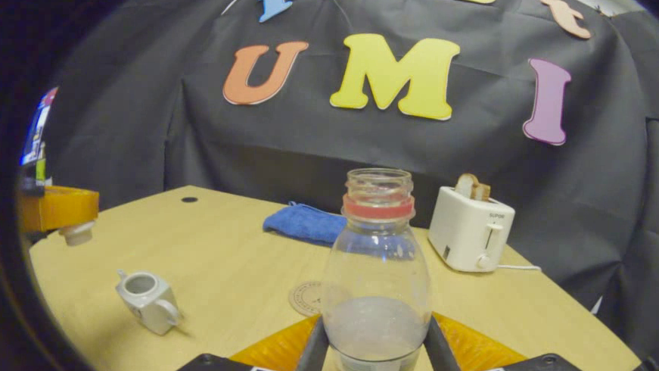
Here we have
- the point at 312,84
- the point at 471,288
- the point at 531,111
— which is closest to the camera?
the point at 471,288

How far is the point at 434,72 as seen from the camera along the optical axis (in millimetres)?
581

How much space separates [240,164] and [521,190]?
910 mm

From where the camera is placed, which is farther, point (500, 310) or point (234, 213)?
point (234, 213)

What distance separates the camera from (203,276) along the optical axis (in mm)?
316

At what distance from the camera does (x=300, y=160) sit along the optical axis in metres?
0.74

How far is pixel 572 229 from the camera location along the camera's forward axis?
42.3 cm

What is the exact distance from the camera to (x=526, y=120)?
472 millimetres

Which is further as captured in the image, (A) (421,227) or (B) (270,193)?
(B) (270,193)

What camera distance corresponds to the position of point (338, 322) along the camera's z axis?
0.318ft

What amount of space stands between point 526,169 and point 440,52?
46.7 centimetres

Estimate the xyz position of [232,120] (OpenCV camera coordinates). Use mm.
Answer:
(-378, -284, 845)

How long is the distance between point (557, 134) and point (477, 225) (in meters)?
0.43

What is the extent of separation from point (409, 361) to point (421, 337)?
0.070 ft

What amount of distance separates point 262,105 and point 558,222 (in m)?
1.05

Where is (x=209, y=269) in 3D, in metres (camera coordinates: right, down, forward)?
(-0.203, 0.144, 0.341)

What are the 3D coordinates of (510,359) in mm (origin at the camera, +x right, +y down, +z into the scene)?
(69, 80, 52)

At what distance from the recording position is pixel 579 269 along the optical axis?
384 millimetres

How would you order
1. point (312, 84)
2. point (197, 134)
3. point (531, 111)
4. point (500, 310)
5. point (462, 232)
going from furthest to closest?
point (197, 134), point (312, 84), point (531, 111), point (462, 232), point (500, 310)

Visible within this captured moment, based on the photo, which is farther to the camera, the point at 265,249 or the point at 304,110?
the point at 304,110

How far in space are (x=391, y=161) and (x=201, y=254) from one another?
1.727ft

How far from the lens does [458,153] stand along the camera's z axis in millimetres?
572

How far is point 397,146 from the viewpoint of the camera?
2.087 feet
